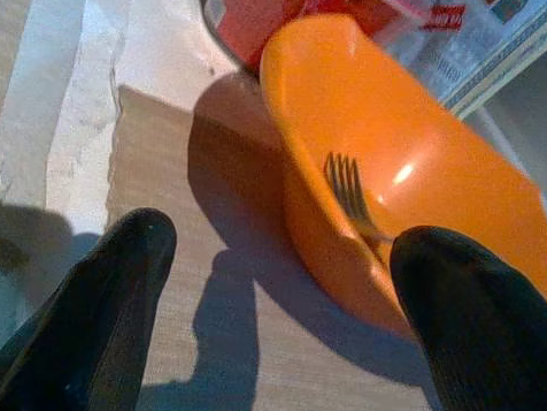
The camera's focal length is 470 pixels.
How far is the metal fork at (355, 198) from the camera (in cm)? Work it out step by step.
Real size ≈ 4.9 cm
Edge pixels: (333, 153), (375, 240)
Size in pixels = √((375 - 333)² + (240 - 153)²) = 97 px
Depth = focal length · real size / size in pixels = 470 · 4.9 / 97 = 23.7 cm
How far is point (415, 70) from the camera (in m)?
0.357
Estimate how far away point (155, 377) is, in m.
0.126
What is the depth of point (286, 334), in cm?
16.4
